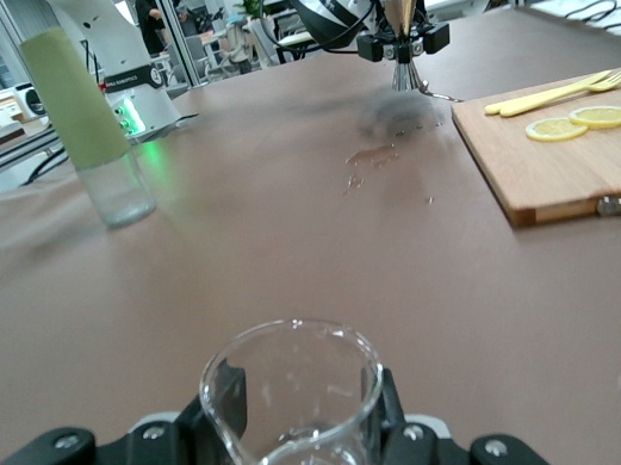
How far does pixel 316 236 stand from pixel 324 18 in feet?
1.476

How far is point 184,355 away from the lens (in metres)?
0.330

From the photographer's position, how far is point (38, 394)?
0.338 metres

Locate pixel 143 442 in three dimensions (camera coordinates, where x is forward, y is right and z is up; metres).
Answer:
(0.111, -0.039, -0.049)

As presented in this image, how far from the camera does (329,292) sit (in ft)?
1.137

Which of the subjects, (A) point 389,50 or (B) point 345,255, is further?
(A) point 389,50

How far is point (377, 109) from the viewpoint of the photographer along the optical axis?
77.3 centimetres

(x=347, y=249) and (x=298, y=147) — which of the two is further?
(x=298, y=147)

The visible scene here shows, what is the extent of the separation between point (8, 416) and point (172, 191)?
1.311 ft

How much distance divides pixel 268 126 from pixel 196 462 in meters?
0.812

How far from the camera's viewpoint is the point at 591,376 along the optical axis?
0.219m

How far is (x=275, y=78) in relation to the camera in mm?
1432

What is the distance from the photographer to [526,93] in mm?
580

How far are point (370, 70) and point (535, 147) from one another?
0.752 metres

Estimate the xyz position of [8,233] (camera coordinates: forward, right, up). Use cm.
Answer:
(71.5, -45.3, -0.1)

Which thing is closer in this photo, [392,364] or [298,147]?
[392,364]

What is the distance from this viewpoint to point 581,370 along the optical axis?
0.224 m
